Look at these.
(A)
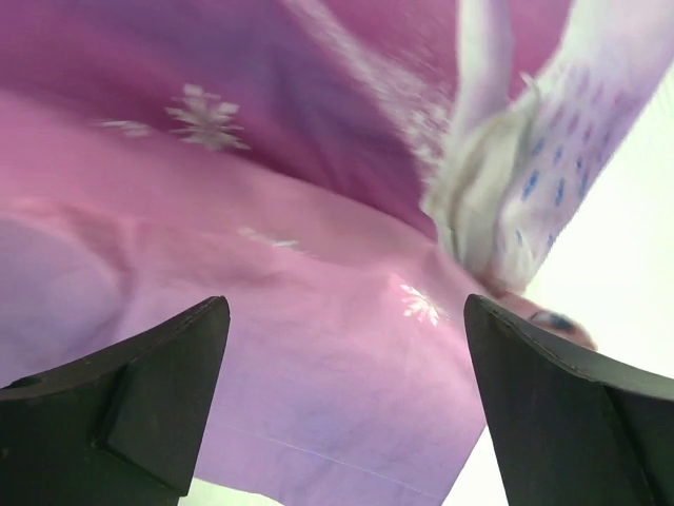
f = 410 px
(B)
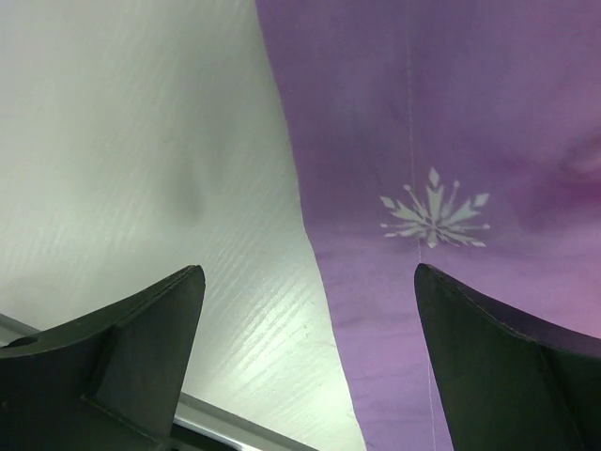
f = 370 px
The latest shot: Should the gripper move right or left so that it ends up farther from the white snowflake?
Left.

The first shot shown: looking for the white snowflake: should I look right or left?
Left.

